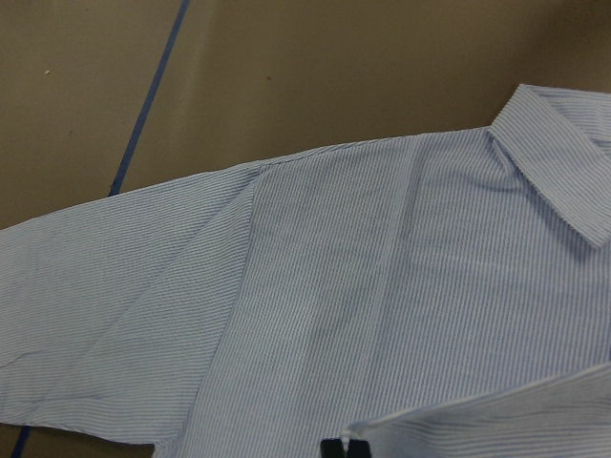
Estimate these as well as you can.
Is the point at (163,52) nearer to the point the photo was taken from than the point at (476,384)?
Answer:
No.
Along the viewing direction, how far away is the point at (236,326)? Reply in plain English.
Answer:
The point at (236,326) has a depth from the camera of 32.7 centimetres.
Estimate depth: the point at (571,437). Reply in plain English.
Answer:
Measured from the camera, the point at (571,437) is 23.5 centimetres away.
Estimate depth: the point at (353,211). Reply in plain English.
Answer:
The point at (353,211) appears at a camera distance of 32.8 centimetres.
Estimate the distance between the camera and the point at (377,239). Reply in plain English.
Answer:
Measured from the camera, the point at (377,239) is 31.5 centimetres away.
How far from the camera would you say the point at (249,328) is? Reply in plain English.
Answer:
The camera is separated from the point at (249,328) by 32.3 centimetres.
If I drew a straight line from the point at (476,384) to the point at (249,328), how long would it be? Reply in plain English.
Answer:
A straight line from the point at (476,384) to the point at (249,328) would be 15.6 centimetres long.
